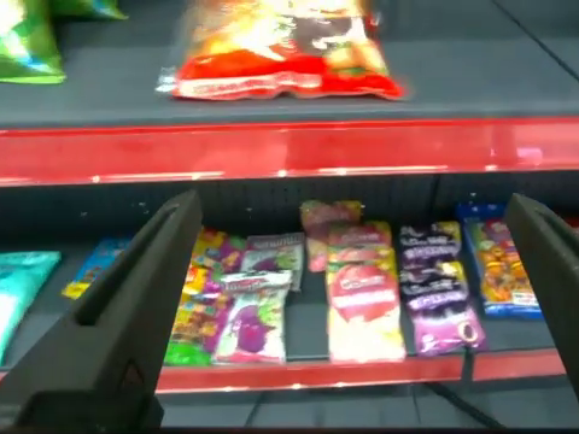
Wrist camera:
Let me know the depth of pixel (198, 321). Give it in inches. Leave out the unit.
24.8
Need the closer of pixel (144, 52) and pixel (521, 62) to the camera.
pixel (521, 62)
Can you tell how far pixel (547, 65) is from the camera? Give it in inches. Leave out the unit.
13.2
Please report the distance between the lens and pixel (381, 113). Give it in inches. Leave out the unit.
11.4
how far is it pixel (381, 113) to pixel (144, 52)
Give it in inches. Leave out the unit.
9.7
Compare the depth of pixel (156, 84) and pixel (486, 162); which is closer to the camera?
pixel (486, 162)
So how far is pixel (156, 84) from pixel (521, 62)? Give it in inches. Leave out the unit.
12.7
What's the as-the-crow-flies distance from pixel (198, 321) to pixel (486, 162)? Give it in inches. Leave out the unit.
19.3
